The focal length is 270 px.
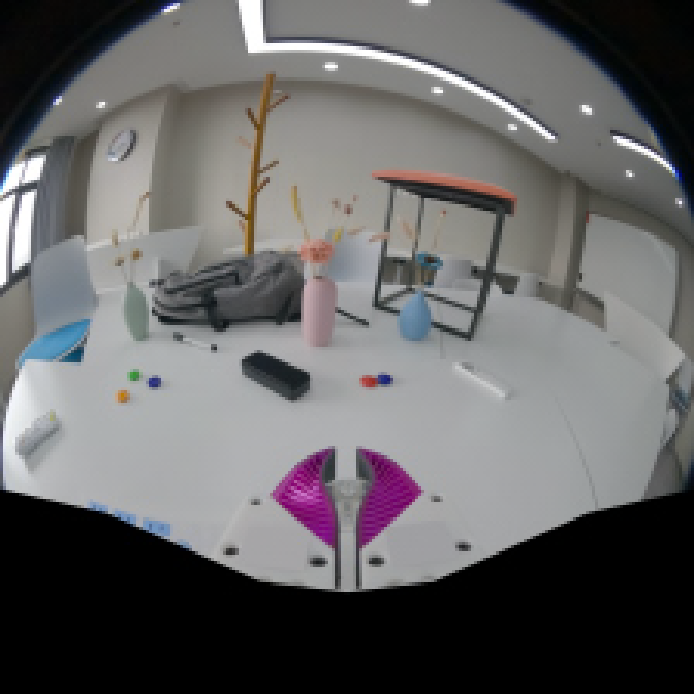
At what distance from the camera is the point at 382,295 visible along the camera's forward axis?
1059 mm

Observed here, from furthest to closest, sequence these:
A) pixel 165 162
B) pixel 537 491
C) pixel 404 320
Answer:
pixel 165 162
pixel 404 320
pixel 537 491

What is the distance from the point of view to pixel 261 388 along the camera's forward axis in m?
0.461

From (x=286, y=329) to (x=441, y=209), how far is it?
2832mm

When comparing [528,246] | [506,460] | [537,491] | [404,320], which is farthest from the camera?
[528,246]

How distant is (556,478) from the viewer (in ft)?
0.958

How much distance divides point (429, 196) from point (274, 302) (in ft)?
2.193

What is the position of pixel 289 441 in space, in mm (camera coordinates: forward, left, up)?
(360, 81, -134)

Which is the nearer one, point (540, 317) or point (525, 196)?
point (540, 317)

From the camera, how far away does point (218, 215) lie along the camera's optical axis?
7.480 feet

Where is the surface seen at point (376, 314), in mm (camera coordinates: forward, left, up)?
(873, -94, 102)

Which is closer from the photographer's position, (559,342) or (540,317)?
(559,342)

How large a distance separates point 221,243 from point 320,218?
1060 millimetres

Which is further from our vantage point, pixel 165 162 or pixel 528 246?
pixel 528 246

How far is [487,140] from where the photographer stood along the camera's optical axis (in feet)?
7.658

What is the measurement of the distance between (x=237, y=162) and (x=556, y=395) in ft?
9.679

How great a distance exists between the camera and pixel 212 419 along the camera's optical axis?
0.371 m

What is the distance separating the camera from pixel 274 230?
2.536 metres

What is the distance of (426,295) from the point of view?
3.716ft

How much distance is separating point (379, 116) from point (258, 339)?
9.496ft

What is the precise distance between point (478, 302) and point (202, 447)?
766 mm

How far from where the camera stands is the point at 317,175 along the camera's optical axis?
233.7 cm

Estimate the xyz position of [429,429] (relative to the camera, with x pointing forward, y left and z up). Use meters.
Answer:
(0.409, -0.131, -0.134)
